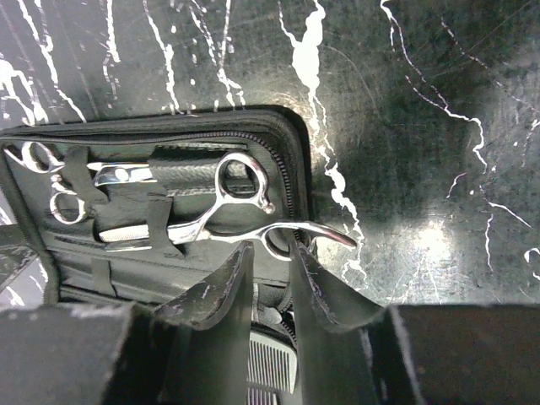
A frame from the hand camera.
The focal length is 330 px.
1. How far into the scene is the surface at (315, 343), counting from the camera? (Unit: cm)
Roughly 7.1 centimetres.
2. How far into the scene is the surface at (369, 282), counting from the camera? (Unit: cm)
Roughly 16.4 centimetres.
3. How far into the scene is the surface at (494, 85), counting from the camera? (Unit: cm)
Roughly 11.1 centimetres.
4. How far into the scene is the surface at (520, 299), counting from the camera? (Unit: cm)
Roughly 13.9 centimetres.
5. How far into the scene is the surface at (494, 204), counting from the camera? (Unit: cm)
Roughly 12.7 centimetres.
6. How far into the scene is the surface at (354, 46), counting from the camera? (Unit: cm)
Roughly 12.2 centimetres.
